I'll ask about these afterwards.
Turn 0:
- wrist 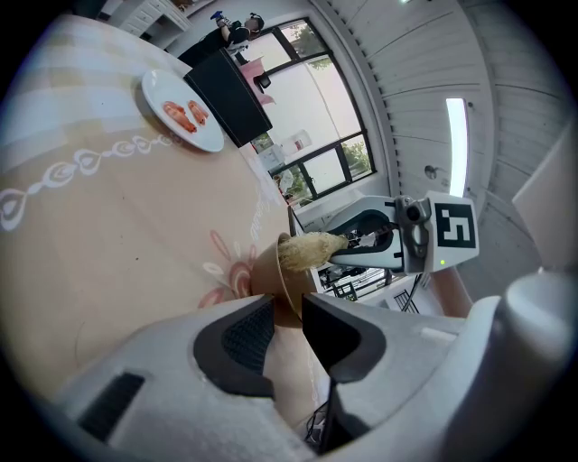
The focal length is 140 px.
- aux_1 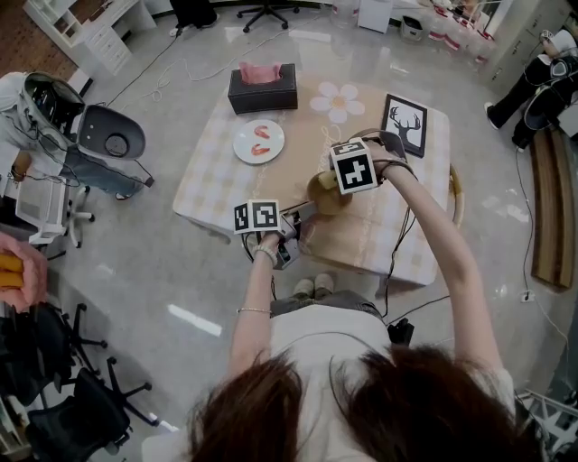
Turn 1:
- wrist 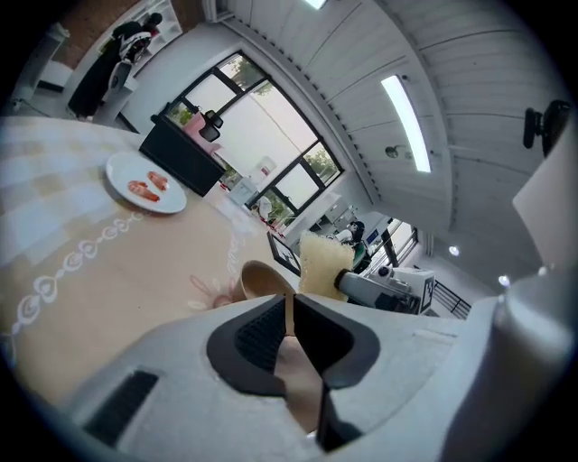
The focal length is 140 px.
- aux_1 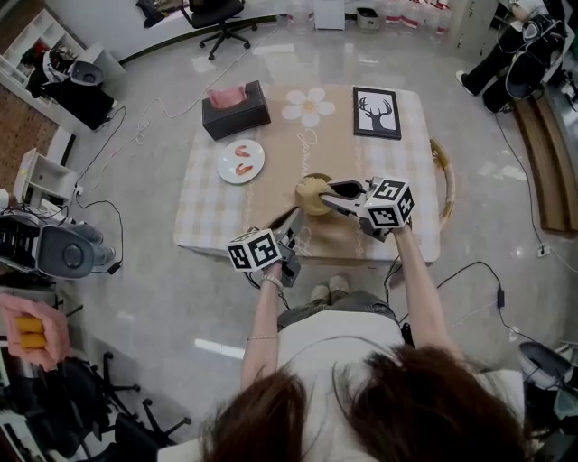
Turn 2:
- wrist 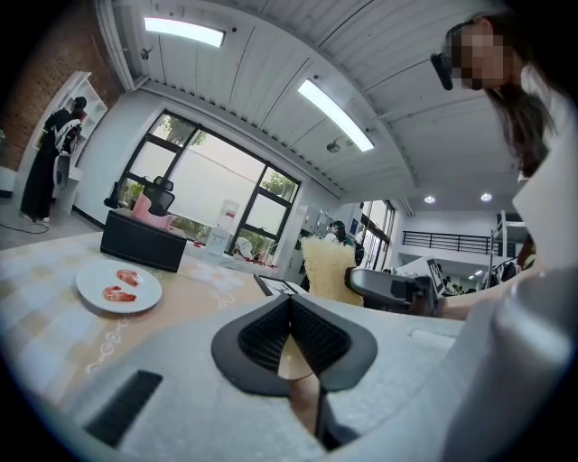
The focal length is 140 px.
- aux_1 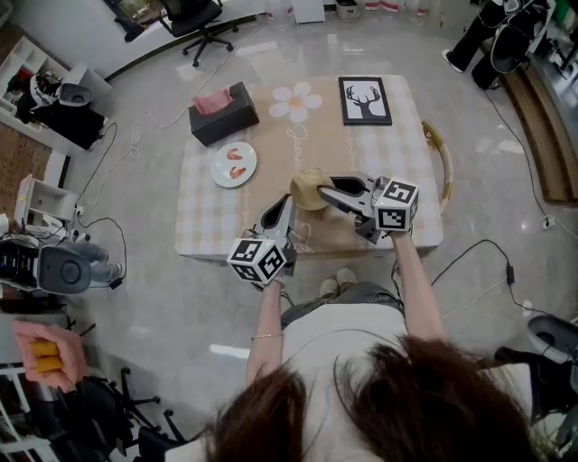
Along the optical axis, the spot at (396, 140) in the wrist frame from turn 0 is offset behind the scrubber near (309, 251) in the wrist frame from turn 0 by 189.7 cm.
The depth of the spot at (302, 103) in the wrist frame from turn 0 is 211.4 cm.
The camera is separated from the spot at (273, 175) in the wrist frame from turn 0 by 276.6 cm.
